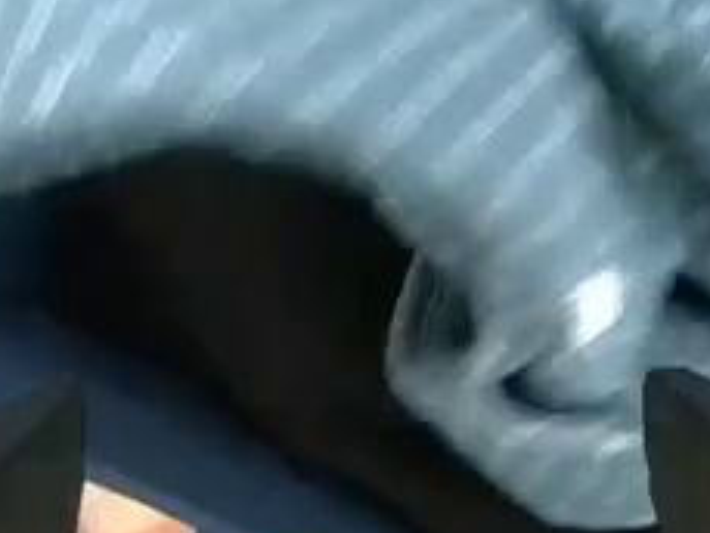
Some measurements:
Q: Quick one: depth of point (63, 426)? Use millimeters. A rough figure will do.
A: 94 mm
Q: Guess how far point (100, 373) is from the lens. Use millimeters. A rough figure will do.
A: 261 mm
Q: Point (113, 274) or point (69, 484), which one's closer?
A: point (69, 484)
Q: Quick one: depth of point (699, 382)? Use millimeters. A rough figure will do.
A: 104 mm
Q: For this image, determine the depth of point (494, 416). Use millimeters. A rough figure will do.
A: 202 mm
